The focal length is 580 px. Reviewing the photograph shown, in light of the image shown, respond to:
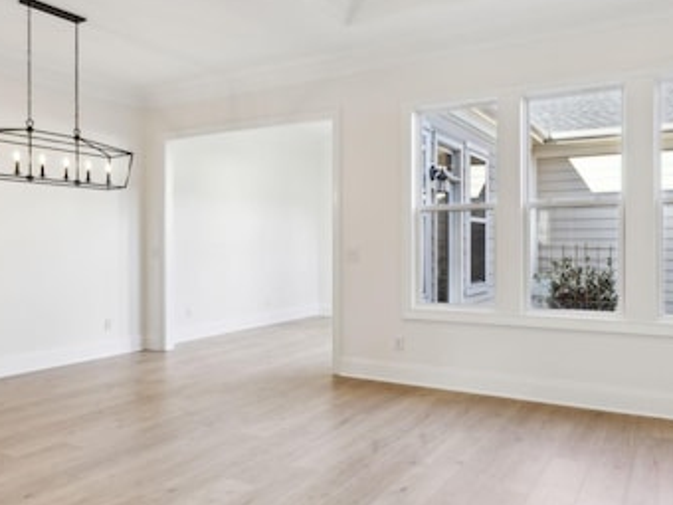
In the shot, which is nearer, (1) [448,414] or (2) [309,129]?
(1) [448,414]

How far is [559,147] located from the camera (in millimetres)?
4638

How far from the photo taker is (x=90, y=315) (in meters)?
6.35

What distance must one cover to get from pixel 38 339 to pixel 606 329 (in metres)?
5.21

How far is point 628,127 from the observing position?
411 cm

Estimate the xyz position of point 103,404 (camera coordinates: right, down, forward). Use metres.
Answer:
(-1.79, 1.18, 4.53)

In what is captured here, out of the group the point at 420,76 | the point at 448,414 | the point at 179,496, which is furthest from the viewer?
the point at 420,76

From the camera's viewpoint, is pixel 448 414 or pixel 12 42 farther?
pixel 12 42

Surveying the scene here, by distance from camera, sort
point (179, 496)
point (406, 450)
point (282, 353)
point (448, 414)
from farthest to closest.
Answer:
point (282, 353)
point (448, 414)
point (406, 450)
point (179, 496)

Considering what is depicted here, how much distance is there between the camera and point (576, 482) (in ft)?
9.78

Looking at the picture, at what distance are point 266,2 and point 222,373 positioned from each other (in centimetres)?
332

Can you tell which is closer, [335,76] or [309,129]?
[335,76]

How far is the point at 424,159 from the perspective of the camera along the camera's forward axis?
524cm

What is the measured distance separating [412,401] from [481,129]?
2.42m

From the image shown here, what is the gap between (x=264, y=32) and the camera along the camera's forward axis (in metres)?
4.82

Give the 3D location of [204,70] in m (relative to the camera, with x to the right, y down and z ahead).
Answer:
(-1.33, -1.85, 5.91)

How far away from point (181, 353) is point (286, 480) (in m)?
3.82

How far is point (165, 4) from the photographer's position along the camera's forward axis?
4320mm

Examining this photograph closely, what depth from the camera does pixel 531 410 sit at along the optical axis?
423cm

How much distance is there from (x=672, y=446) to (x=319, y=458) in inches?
84.3

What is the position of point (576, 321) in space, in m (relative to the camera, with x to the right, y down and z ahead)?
(1.82, 0.52, 4.31)

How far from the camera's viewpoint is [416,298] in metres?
5.07

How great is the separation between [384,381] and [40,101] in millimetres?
4331
